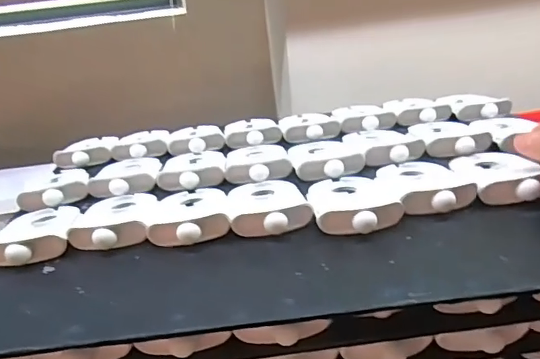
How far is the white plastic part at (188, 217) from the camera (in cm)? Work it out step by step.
Edge pixels: (147, 230), (228, 217)
True size ≈ 6.2 cm
Apparent size = √((228 - 147)² + (230 - 217)²) = 82 px
Focal length ≈ 500 px
Distance = focal length · true size / apparent size = 500 · 6.2 / 82 = 37.8 cm
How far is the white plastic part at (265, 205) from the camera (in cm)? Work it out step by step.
Edge pixels: (228, 217), (310, 205)
True size ≈ 6.3 cm
Apparent size = √((310 - 228)² + (217 - 205)²) = 83 px
Distance = focal length · true size / apparent size = 500 · 6.3 / 83 = 38.0 cm
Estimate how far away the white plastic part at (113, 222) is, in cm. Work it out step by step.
Edge pixels: (69, 230), (150, 214)
True size ≈ 6.4 cm
Apparent size = √((150 - 69)² + (230 - 214)²) = 83 px
Distance = focal length · true size / apparent size = 500 · 6.4 / 83 = 38.6 cm
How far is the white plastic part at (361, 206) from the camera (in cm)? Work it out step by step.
Edge pixels: (312, 209), (400, 201)
True size ≈ 6.5 cm
Apparent size = √((400 - 312)² + (209 - 201)²) = 88 px
Distance = focal length · true size / apparent size = 500 · 6.5 / 88 = 36.9 cm
